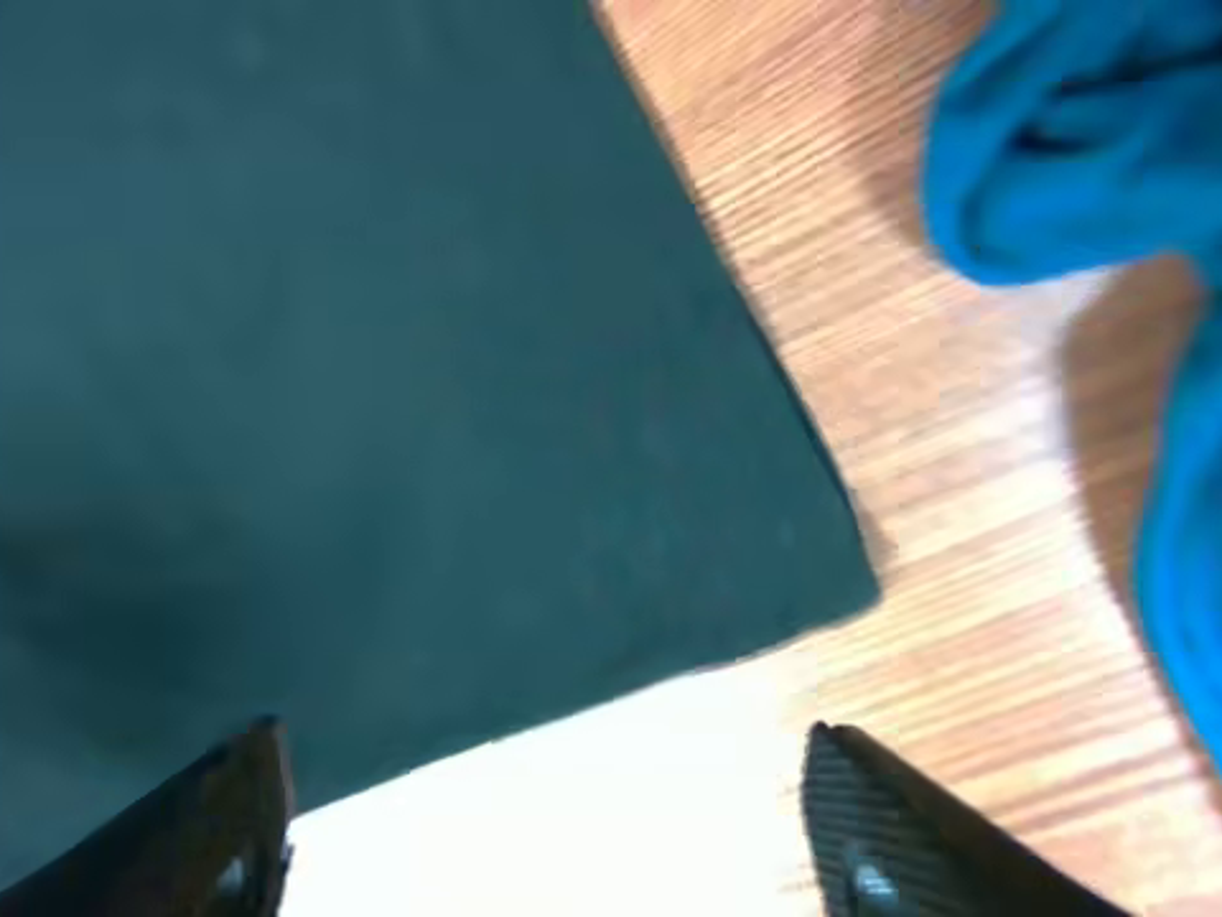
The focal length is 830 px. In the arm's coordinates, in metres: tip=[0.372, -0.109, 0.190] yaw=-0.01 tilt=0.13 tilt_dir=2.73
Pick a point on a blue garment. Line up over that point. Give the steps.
Blue garment: at (1164, 126)
Where the gripper would land: (639, 341)
Error right in the image ≈ 0.131 m
Error up in the image ≈ 0.068 m
Image right, in the arm's axes = (cos(yaw), sin(yaw)) = (cos(-0.01), sin(-0.01)) = (1.000, -0.010)
Image up, in the arm's axes = (-sin(yaw), cos(yaw)) = (0.010, 1.000)
Move = error right × image right + error up × image up = 0.131 × (1.000, -0.010) + 0.068 × (0.010, 1.000) = (0.132, 0.067) m
New position = tip + move = (0.372, -0.109) + (0.132, 0.067) = (0.504, -0.042) m
Distance to move = √(0.132² + 0.067²) = 0.148 m
Already lined up (within 0.02 m)? 0.148 ≥ 0.02, so no
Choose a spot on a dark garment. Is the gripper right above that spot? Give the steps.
Dark garment: at (281, 416)
Where the gripper would land: (639, 341)
Error right in the image ≈ -0.134 m
Error up in the image ≈ -0.034 m
Image right, in the arm's axes = (cos(yaw), sin(yaw)) = (cos(-0.01), sin(-0.01)) = (1.000, -0.010)
Image up, in the arm's axes = (-sin(yaw), cos(yaw)) = (0.010, 1.000)
Move = error right × image right + error up × image up = -0.134 × (1.000, -0.010) + (-0.034) × (0.010, 1.000) = (-0.134, -0.033) m
New position = tip + move = (0.372, -0.109) + (-0.134, -0.033) = (0.238, -0.142) m
Distance to move = √((-0.134)² + (-0.033)²) = 0.138 m
Lined up (within 0.02 m)? 0.138 ≥ 0.02, so no
